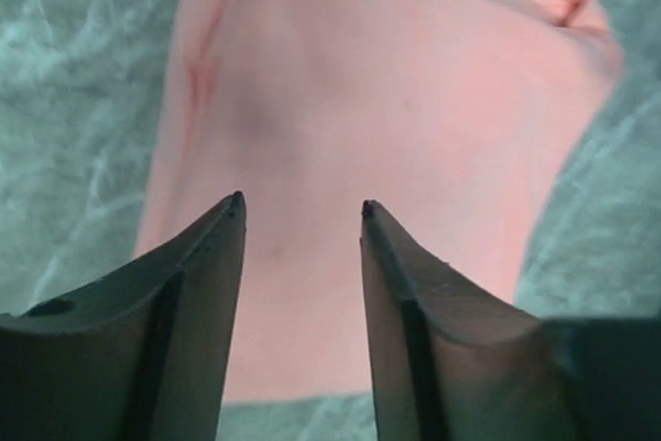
Operator: How far would the fingers have to move in a straight line to touch the salmon-pink cloth t-shirt at [340, 78]?
a: 44 millimetres
b: 182 millimetres
c: 369 millimetres
d: 90 millimetres
Robot: d
